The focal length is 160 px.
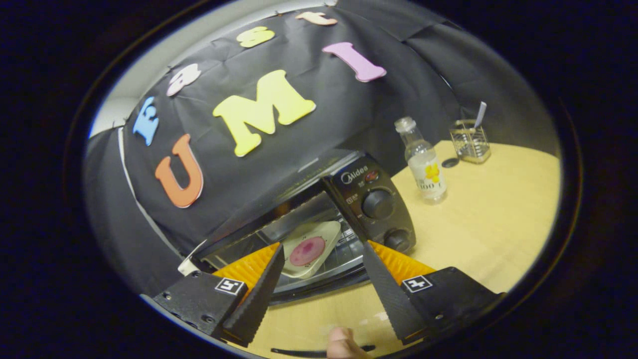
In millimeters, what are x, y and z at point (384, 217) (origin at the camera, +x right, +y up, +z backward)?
(74, -45, -169)

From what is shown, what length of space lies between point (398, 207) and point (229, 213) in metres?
0.622

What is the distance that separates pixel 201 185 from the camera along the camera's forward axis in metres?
0.544

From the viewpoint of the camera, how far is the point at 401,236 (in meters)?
0.180

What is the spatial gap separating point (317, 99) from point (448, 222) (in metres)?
0.587

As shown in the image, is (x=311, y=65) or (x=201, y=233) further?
(x=201, y=233)

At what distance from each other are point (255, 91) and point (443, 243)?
0.768m

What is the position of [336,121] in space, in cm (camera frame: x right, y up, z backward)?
(6.2, 25.2, -54.3)

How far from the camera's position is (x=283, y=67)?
492mm

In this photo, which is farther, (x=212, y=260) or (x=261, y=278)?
(x=212, y=260)

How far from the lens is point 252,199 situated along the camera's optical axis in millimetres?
569

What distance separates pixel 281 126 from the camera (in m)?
0.542

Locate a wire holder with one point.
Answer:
(468, 142)

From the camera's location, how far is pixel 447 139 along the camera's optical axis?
55.5cm

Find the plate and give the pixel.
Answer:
(326,232)

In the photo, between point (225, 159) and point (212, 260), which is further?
point (225, 159)

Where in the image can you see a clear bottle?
(423,164)

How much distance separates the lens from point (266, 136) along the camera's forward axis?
0.545 meters

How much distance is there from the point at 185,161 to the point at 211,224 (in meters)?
0.335

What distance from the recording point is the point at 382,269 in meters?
0.089
